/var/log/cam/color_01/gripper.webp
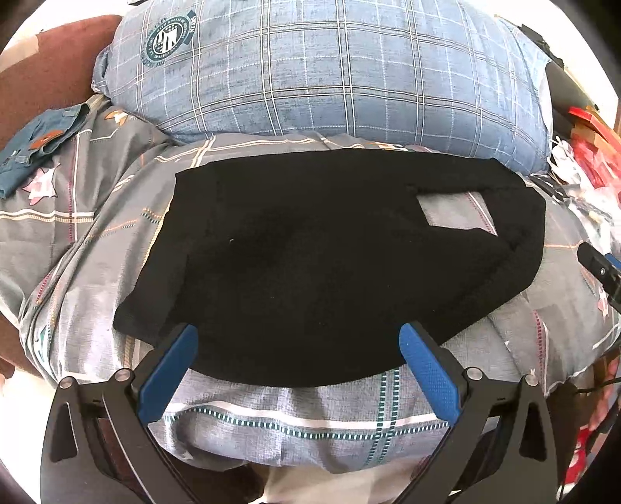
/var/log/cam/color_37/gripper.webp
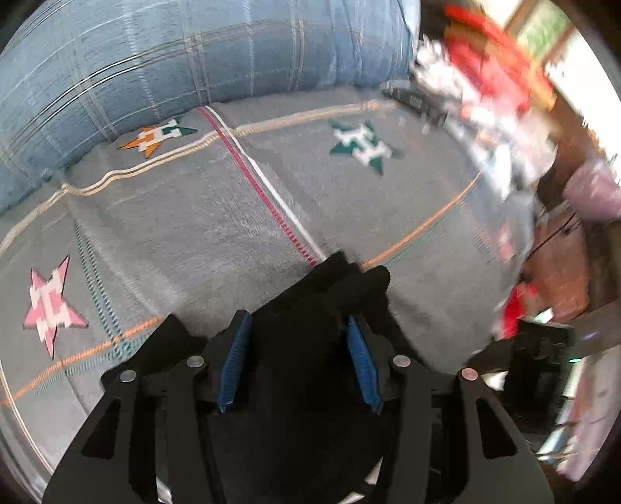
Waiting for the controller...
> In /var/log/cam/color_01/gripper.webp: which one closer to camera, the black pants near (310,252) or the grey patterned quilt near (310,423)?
That's the grey patterned quilt.
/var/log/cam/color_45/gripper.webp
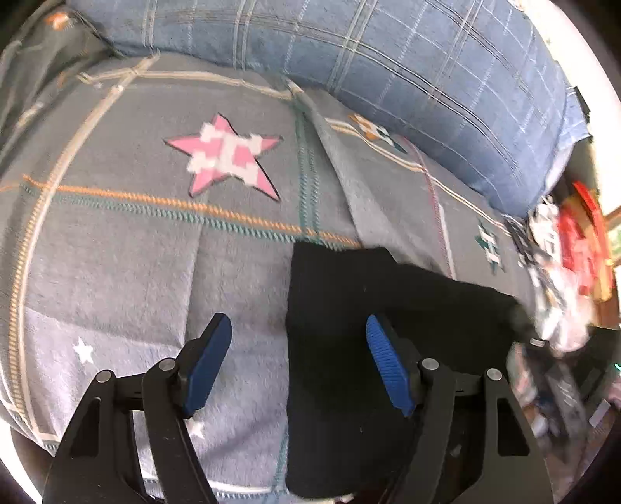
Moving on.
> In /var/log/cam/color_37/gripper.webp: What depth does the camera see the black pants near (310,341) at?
About 111 mm.
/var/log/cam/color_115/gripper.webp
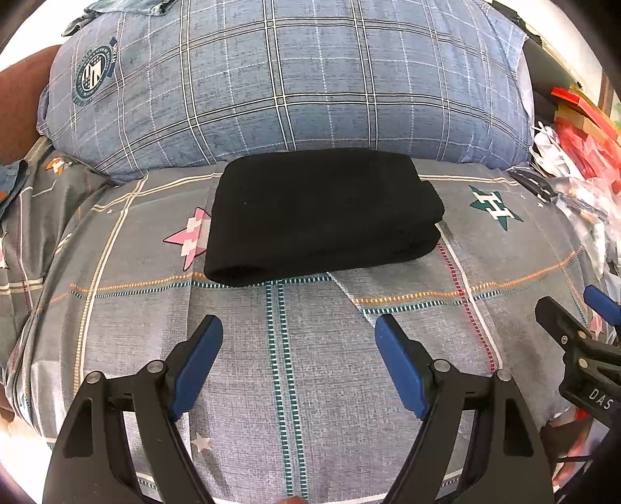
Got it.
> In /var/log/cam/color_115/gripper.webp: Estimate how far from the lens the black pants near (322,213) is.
The camera is 182 mm from the black pants near (322,213).
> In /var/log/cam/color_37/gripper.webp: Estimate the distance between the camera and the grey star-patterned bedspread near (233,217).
Depth: 199 mm.
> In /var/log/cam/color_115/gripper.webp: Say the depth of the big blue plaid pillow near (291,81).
Estimated at 319 mm.
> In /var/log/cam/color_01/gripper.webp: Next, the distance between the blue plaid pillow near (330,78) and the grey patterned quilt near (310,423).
My estimate is 541 mm.
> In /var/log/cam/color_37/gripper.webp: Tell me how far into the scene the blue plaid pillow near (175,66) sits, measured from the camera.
Estimated at 206 mm.
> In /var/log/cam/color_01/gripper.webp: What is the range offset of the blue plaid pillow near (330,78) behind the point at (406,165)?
Looks like 76 mm.
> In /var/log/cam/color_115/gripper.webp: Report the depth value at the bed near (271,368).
Maybe 161 mm.
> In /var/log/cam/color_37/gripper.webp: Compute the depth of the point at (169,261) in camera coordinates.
Looks like 170 mm.
